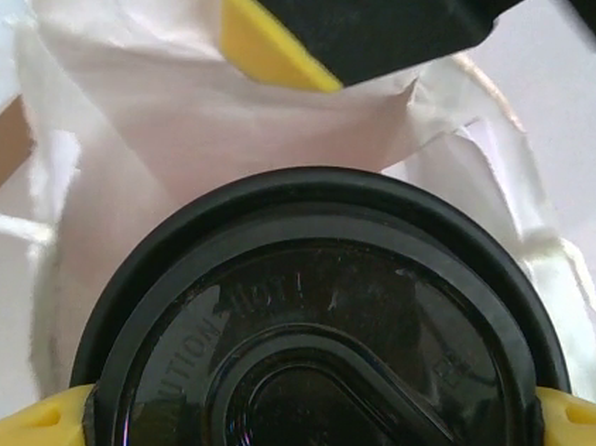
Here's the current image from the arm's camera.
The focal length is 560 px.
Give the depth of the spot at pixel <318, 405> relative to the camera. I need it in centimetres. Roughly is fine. 9 centimetres
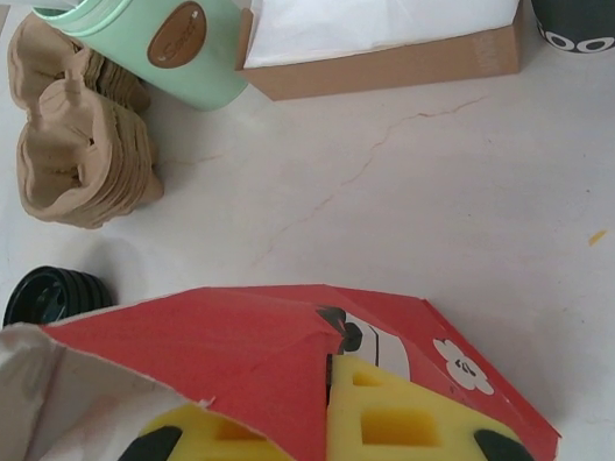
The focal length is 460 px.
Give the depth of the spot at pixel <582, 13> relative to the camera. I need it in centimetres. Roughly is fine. 24 centimetres
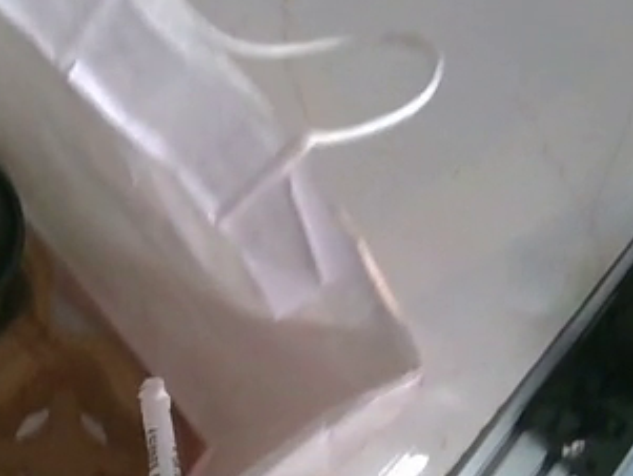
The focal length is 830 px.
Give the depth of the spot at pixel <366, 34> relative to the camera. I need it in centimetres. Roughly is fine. 60 centimetres
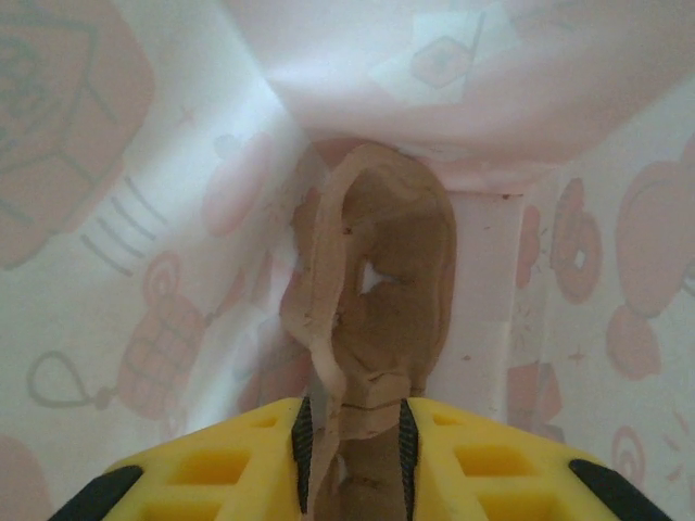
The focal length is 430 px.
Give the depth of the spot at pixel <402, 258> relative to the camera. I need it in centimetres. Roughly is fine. 23 centimetres
